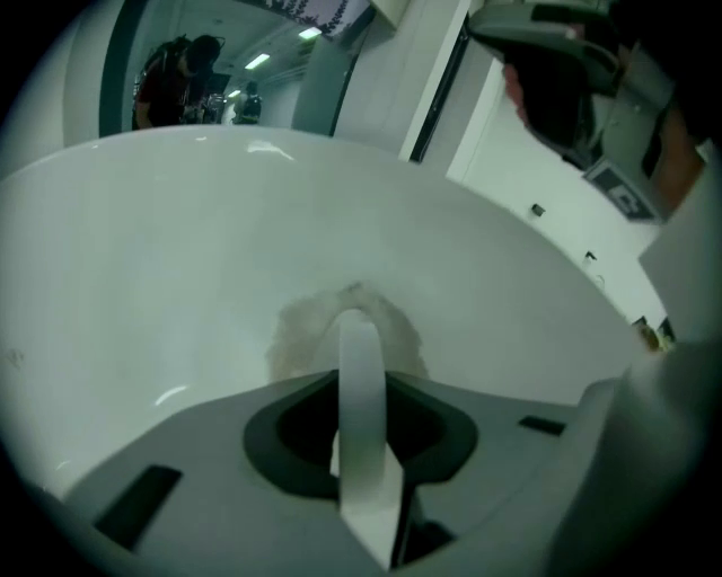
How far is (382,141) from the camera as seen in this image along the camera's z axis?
524 millimetres

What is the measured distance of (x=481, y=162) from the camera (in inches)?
67.83

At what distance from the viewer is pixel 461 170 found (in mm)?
1404

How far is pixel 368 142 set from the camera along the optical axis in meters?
0.556
